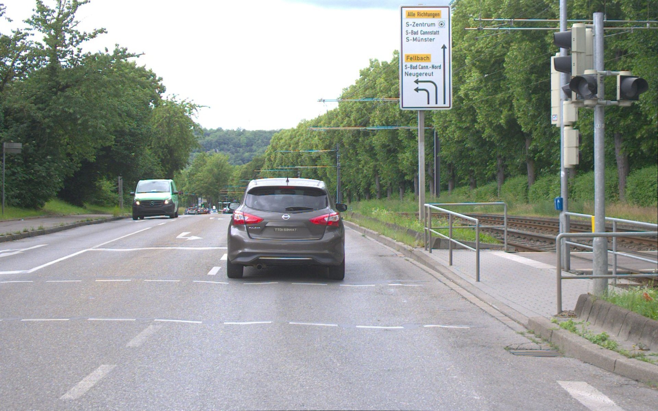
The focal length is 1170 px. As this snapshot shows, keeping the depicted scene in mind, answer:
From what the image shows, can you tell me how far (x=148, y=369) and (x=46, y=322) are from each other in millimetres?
3320

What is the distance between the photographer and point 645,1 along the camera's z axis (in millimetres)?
39222

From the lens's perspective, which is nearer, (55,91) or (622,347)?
(622,347)

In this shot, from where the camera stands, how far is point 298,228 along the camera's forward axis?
656 inches

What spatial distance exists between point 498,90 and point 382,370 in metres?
53.6

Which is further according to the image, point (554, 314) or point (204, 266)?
point (204, 266)

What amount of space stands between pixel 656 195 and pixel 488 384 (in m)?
36.6

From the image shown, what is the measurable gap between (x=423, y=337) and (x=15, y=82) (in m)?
43.8

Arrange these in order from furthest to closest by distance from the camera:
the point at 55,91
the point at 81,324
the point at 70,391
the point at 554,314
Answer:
the point at 55,91 → the point at 554,314 → the point at 81,324 → the point at 70,391

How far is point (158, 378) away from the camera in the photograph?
9029mm

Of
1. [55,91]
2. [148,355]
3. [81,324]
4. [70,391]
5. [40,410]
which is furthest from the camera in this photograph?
[55,91]

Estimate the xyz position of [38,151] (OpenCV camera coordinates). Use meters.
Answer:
(-12.48, -2.13, 50.92)

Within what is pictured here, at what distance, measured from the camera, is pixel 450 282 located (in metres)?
17.7

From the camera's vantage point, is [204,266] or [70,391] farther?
[204,266]

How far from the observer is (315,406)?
7.98 meters

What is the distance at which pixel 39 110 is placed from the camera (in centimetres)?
4972

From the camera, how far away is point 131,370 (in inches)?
367

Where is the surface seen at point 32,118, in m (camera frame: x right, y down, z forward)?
(-12.98, -3.64, 51.72)

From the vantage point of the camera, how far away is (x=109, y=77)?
51418 mm

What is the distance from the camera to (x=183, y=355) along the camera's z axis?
1024 cm

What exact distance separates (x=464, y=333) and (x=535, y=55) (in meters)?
42.7

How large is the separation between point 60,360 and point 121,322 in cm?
265

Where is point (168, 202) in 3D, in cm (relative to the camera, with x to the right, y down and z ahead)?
(-728, 6, 5402)
